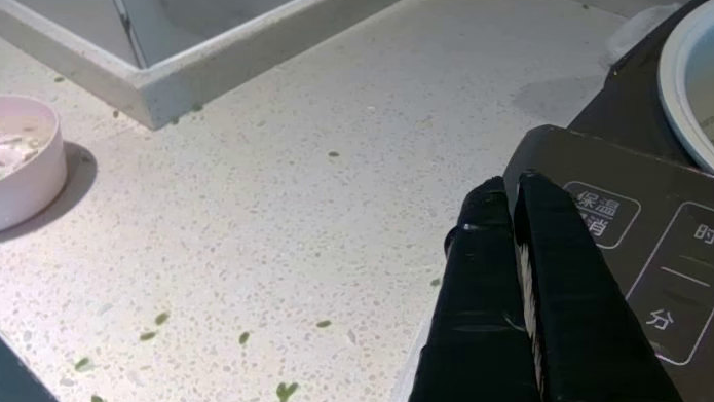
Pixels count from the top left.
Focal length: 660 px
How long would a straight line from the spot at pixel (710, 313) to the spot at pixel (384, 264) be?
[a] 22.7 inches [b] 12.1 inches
b
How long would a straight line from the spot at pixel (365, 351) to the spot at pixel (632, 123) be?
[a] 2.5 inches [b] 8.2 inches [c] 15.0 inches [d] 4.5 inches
b
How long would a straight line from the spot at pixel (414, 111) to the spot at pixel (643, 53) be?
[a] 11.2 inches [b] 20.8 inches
a
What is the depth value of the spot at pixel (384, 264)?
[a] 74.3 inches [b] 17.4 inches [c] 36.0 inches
b
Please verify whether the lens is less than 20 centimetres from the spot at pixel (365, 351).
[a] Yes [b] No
b
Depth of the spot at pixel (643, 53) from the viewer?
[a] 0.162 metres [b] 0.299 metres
b
